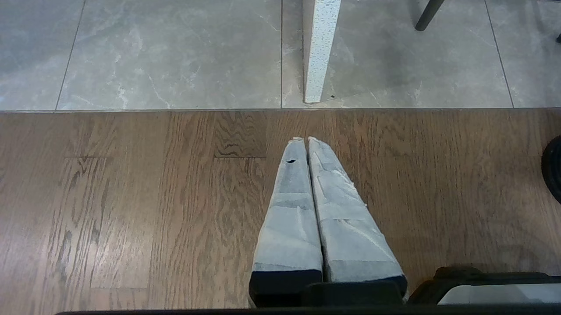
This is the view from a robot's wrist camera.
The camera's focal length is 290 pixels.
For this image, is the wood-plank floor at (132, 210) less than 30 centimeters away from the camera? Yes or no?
no

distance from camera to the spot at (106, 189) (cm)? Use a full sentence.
The distance from the camera to the spot at (106, 189) is 70.5 centimeters.

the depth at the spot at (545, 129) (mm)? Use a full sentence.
From where the picture was taken, the spot at (545, 129) is about 735 millimeters away.

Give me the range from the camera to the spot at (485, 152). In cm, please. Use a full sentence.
The spot at (485, 152) lies at roughly 72.0 centimeters from the camera.

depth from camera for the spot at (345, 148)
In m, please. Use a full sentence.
The spot at (345, 148) is at a depth of 0.729 meters.

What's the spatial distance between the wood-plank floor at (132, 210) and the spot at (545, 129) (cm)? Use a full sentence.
Between the wood-plank floor at (132, 210) and the spot at (545, 129), the distance is 106.5 centimeters.

